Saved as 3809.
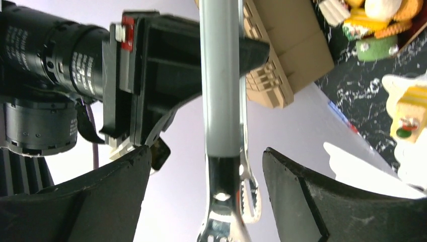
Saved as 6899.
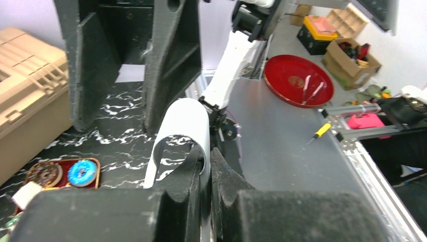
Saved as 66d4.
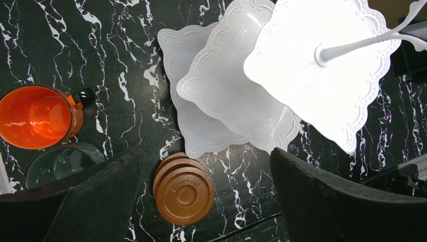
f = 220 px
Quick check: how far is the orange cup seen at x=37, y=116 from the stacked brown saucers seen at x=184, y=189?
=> 27.2 centimeters
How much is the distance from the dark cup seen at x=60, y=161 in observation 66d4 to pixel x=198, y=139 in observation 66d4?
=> 23.8 centimeters
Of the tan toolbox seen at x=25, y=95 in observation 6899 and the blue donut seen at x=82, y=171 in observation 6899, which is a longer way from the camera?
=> The blue donut
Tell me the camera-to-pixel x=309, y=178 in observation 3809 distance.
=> 8.8 centimeters
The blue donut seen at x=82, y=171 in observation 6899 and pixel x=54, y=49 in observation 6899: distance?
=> 31.1 centimeters
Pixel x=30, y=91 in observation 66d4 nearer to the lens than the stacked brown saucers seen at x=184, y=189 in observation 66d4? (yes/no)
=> Yes
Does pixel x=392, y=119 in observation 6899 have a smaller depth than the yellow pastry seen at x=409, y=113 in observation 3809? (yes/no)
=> No
